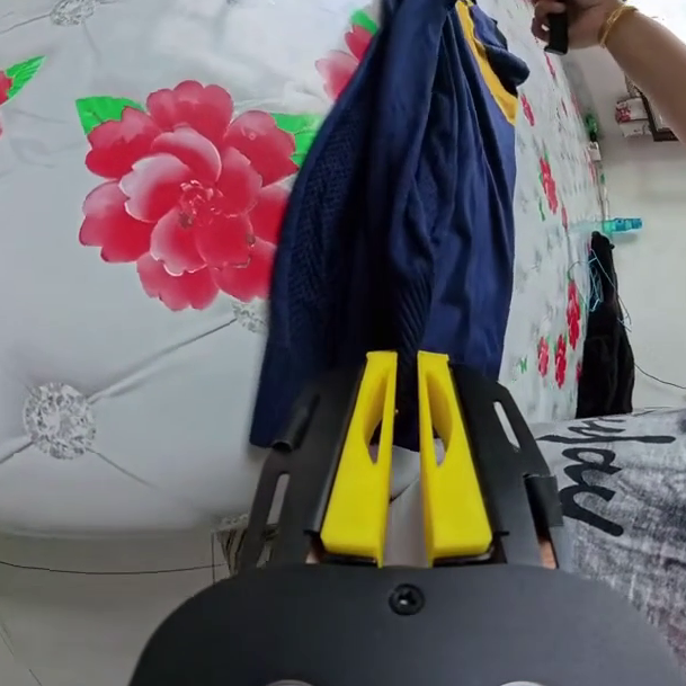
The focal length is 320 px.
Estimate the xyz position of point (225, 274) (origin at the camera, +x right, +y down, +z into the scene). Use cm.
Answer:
(-6.8, -3.9, 17.7)

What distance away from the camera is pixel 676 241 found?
1.086 m

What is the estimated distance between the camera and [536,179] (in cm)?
53.8

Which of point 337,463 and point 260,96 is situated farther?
point 260,96

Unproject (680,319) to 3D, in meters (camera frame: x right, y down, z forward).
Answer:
(1.796, -0.154, 1.051)

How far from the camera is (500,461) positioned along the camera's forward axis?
71 millimetres

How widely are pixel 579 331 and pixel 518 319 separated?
0.601 meters

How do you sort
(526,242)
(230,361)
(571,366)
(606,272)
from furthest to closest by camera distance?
(606,272) > (571,366) > (526,242) > (230,361)

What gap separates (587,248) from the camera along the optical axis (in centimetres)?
95.9

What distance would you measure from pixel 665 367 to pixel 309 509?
1994mm

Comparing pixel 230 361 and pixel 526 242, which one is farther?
pixel 526 242

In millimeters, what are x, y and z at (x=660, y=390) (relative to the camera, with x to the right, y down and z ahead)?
(1663, 248, 1099)

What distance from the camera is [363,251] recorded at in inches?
8.66

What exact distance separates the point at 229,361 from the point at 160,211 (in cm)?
9.1

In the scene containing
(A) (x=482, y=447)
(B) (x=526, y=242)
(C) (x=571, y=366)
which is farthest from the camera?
(C) (x=571, y=366)

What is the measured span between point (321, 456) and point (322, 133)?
222mm

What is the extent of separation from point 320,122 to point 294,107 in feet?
0.076

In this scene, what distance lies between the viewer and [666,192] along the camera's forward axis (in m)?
1.122

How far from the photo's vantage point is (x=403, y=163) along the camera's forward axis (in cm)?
22.1

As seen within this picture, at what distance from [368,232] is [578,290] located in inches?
36.49

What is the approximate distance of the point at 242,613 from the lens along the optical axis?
0.146ft

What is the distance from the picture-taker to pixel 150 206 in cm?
14.9

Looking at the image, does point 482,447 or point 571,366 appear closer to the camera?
point 482,447
